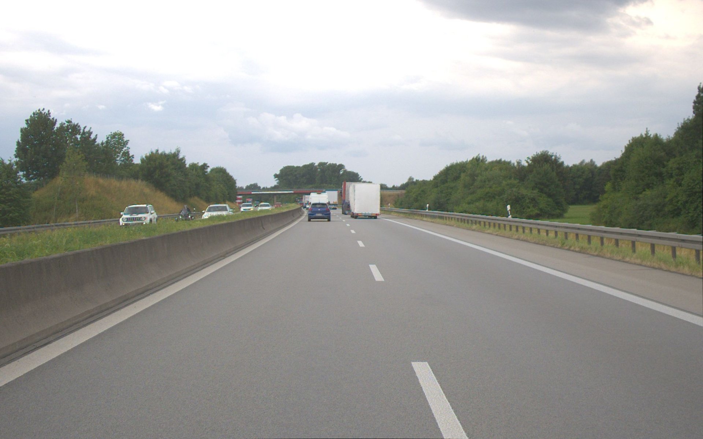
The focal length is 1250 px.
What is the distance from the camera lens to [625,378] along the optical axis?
10.6m

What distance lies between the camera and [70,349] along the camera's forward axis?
12.6 metres

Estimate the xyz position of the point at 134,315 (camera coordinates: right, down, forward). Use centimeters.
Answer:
(-277, 129, 1625)

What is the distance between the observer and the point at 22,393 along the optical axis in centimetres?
981

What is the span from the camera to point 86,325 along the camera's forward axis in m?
14.8

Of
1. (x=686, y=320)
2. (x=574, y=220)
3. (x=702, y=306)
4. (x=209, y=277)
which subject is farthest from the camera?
(x=574, y=220)

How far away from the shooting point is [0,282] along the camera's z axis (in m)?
12.5

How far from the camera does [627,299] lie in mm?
18712

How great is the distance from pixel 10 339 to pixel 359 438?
528 centimetres

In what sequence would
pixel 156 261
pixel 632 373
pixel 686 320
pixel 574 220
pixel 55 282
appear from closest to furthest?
1. pixel 632 373
2. pixel 55 282
3. pixel 686 320
4. pixel 156 261
5. pixel 574 220

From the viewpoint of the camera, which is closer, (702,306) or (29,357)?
(29,357)

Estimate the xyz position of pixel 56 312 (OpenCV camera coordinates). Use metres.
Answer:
(-3.31, 1.09, 14.17)

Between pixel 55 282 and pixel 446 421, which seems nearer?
pixel 446 421

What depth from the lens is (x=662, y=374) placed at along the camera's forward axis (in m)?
10.8

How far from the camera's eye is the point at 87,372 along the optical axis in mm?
10873

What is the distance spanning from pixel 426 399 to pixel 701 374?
2.83 m

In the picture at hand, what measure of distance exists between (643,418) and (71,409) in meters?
4.01

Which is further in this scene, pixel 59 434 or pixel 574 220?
pixel 574 220

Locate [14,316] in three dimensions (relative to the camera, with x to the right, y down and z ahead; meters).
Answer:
(-3.40, 1.02, 12.72)

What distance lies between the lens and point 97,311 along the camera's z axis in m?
16.0

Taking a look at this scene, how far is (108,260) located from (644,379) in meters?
9.37

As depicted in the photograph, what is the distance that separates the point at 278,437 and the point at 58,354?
4787mm

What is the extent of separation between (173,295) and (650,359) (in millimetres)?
9408
